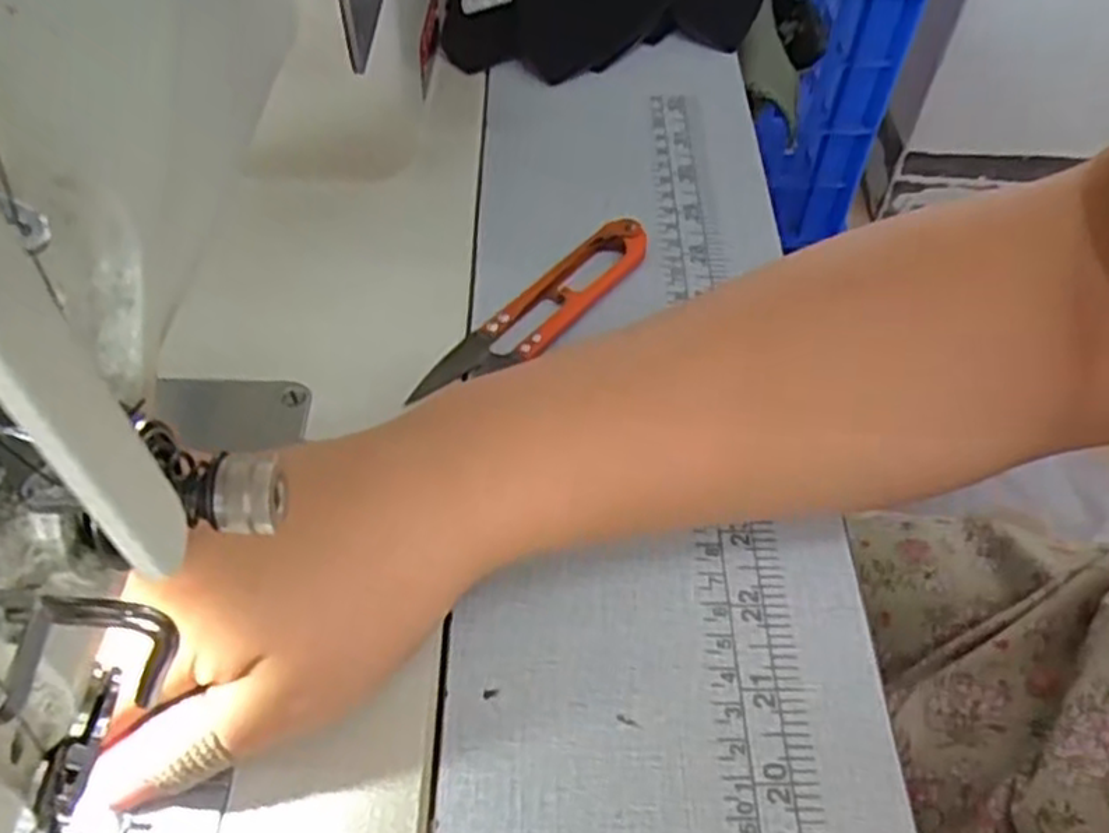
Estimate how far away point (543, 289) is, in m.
0.323
